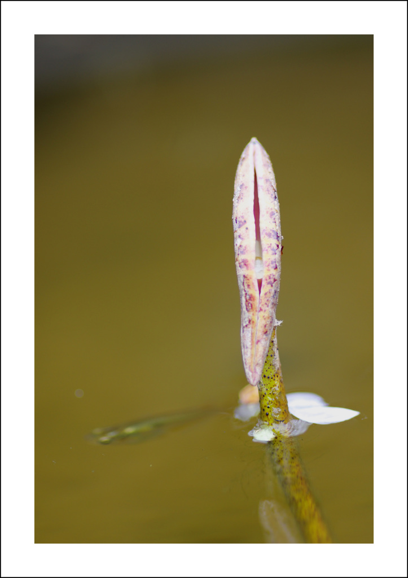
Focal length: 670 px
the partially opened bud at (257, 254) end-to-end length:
48 mm
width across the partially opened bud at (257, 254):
9 mm
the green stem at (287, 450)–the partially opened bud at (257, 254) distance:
44 mm
